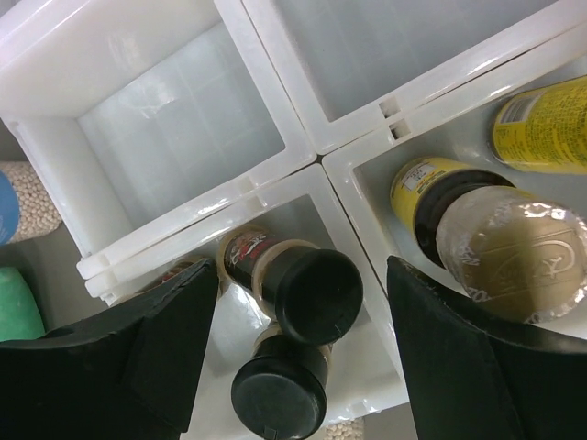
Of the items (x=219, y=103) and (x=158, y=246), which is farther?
(x=219, y=103)

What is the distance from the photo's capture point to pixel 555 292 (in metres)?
0.076

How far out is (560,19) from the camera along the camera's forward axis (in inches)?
5.10

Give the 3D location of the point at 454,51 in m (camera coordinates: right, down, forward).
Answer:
(0.091, -0.098, 0.206)

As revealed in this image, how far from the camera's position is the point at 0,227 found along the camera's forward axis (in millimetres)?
228

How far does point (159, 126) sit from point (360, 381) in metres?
0.206

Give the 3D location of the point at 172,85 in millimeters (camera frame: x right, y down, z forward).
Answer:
(-84, -91, 240)

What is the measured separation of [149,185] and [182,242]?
0.339 feet

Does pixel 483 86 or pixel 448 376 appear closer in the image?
pixel 448 376

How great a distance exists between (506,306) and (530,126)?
4.27 inches

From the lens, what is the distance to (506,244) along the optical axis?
7.7cm

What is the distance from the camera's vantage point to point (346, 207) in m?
0.157

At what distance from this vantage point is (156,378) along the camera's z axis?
0.089 metres

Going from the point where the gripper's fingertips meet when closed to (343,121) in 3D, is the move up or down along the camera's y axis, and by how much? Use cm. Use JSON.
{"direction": "up", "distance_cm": 6.1}

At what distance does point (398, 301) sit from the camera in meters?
0.129

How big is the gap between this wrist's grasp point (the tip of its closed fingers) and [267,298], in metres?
0.020

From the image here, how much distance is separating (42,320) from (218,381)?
0.539ft

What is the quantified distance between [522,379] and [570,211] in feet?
0.142

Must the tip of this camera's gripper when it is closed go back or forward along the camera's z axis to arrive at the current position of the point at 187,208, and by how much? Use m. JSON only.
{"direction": "forward", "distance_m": 0.022}

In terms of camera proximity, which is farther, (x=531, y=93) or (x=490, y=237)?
(x=531, y=93)

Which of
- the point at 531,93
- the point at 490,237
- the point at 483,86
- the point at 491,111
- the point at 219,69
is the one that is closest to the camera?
the point at 490,237

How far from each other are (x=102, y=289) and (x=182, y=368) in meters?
0.107

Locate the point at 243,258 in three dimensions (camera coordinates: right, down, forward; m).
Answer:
(-0.028, 0.020, 0.186)

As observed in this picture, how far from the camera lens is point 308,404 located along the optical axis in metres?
0.144

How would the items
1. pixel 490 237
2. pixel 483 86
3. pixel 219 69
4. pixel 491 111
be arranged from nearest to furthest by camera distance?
pixel 490 237 < pixel 483 86 < pixel 491 111 < pixel 219 69

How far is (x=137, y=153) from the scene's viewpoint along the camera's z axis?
0.835 feet

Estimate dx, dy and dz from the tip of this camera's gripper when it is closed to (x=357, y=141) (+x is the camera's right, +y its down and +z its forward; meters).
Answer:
(0.024, -0.052, 0.002)
